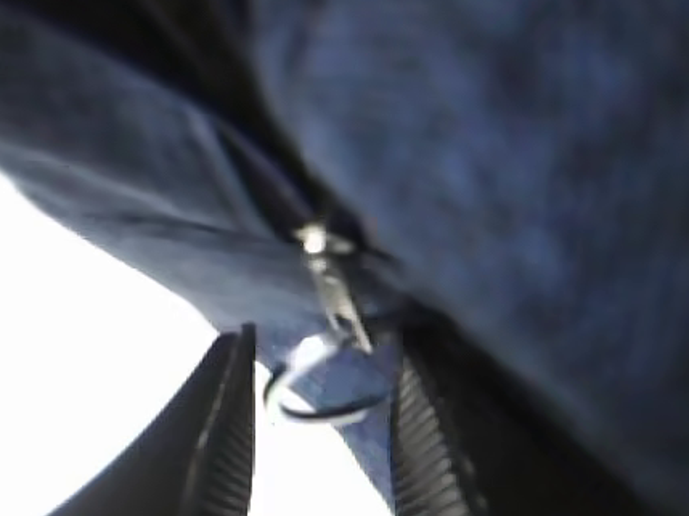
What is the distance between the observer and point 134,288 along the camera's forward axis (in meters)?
0.210

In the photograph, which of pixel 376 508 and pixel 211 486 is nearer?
pixel 211 486

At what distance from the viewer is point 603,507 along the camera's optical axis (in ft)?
0.249

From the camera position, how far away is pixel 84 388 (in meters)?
0.201

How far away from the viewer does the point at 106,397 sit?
0.199m

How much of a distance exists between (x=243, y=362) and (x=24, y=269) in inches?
5.50

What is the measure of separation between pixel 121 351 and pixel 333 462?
0.064 m

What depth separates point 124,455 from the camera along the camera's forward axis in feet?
0.274

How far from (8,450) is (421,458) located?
139 millimetres

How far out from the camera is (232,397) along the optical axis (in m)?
0.096

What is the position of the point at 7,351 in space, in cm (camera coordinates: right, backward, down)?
(-9.0, -21.1, 2.5)

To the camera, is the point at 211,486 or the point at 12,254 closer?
the point at 211,486

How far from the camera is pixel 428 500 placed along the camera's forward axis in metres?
0.095

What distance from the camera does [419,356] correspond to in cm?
10.6

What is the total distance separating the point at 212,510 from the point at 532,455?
34 mm

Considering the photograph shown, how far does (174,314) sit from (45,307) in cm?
3.8

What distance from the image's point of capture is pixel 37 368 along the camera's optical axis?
0.678 feet

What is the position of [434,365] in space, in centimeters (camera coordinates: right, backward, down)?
(1.2, -10.3, 1.4)

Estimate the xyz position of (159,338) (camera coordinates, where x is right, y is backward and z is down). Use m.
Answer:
(-0.047, -0.202, 0.020)
